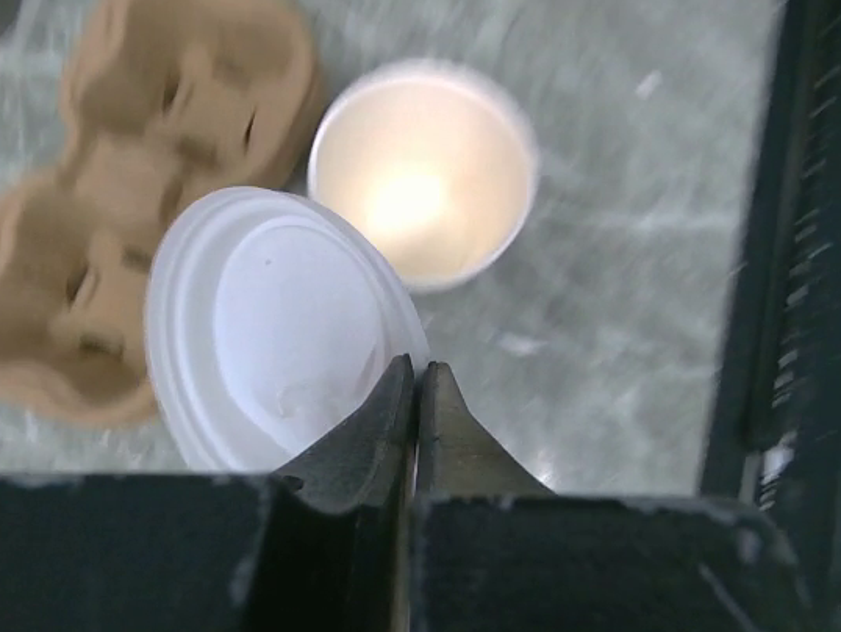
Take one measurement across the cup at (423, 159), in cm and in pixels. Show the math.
Real span ≈ 8.8 cm
Edges: (348, 89), (512, 242)
Apparent span = √((512 − 348)² + (242 − 89)²) = 224 px
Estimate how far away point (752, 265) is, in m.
0.365
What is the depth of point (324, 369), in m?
0.164
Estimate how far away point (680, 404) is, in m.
0.350
